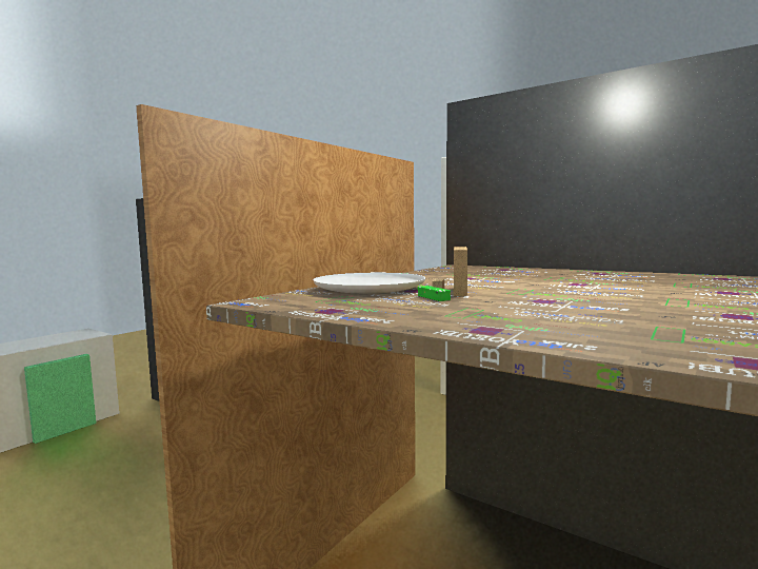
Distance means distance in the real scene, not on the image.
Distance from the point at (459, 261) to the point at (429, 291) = 9.1 centimetres
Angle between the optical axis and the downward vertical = 83 deg
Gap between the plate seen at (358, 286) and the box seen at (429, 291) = 2.6 centimetres
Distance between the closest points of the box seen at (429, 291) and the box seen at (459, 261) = 3.6 centimetres
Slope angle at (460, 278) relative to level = 90 deg
